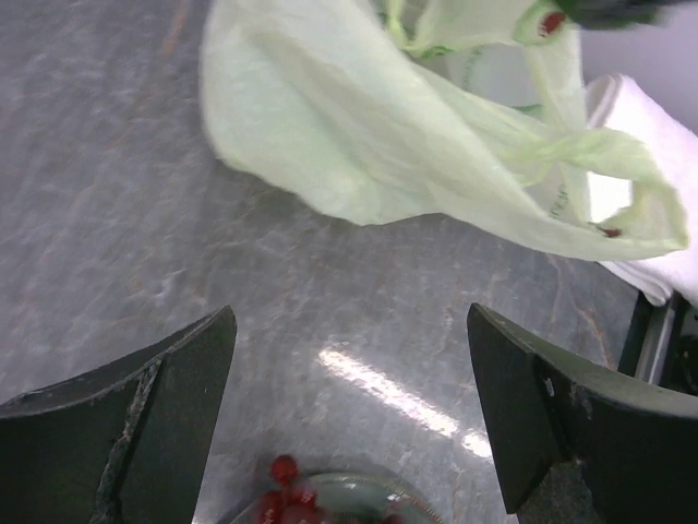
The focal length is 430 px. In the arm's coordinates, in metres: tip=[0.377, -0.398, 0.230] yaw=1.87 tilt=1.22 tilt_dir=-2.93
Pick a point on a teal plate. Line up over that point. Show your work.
Teal plate: at (352, 496)
Spot straight below the gripper: (294, 370)
Offset right in the image ≈ 0.046 m
Offset up in the image ≈ -0.091 m
Image right, in the arm's axes = (cos(yaw), sin(yaw)) = (cos(1.87), sin(1.87)) = (-0.295, 0.956)
Image up, in the arm's axes = (-sin(yaw), cos(yaw)) = (-0.956, -0.295)
Move = offset right · image right + offset up · image up = 0.046 · (-0.295, 0.956) + (-0.091) · (-0.956, -0.295) = (0.073, 0.071) m
Target = tip + move = (0.377, -0.398) + (0.073, 0.071) = (0.450, -0.327) m
Distance to move = √(0.073² + 0.071²) = 0.102 m
Lined up before moving (within 0.02 m)? 0.102 ≥ 0.02, so no
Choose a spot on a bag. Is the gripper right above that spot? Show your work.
Bag: at (319, 104)
Spot straight below the gripper: (294, 370)
Offset right in the image ≈ 0.000 m
Offset up in the image ≈ 0.173 m
Image right, in the arm's axes = (cos(yaw), sin(yaw)) = (cos(1.87), sin(1.87)) = (-0.295, 0.956)
Image up, in the arm's axes = (-sin(yaw), cos(yaw)) = (-0.956, -0.295)
Move = offset right · image right + offset up · image up = 0.000 · (-0.295, 0.956) + 0.173 · (-0.956, -0.295) = (-0.165, -0.051) m
Target = tip + move = (0.377, -0.398) + (-0.165, -0.051) = (0.212, -0.449) m
Distance to move = √((-0.165)² + (-0.051)²) = 0.173 m
Lined up (within 0.02 m)? 0.173 ≥ 0.02, so no
